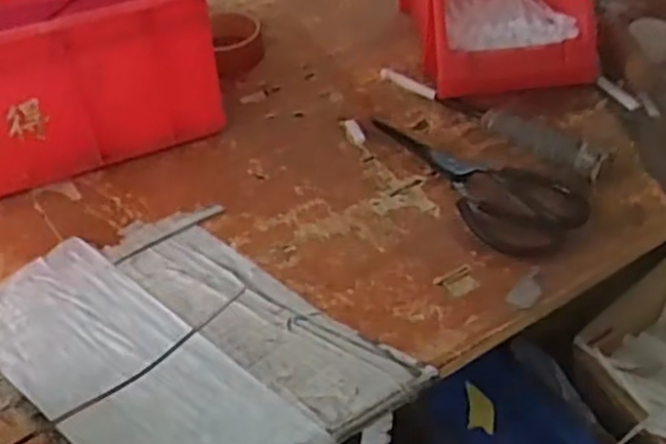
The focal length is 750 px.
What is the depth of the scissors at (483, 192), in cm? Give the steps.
Edge pixels: (373, 126), (585, 198)
True span across the line of sight ≈ 20.0 cm
Span in the image = √((585 − 373)² + (198 − 126)²) = 224 px
Distance from the camera = focal length × true span / span in the image = 750 × 20.0 / 224 = 67.0 cm
